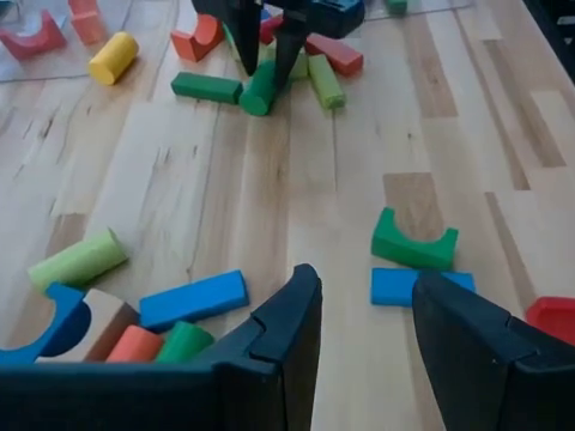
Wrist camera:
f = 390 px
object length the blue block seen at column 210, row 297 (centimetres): 7.7
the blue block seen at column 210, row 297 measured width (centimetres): 2.6
